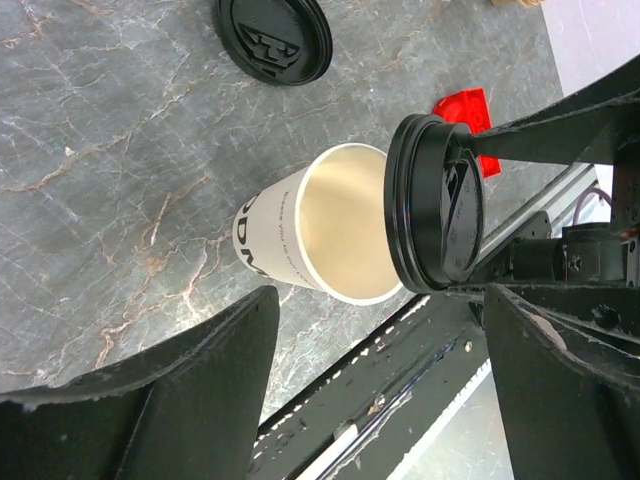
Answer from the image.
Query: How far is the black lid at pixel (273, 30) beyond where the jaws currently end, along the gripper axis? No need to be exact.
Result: 10 in
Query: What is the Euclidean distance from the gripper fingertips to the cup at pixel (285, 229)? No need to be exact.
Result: 4 in
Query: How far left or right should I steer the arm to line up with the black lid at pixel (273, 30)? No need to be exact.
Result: left by 3 in
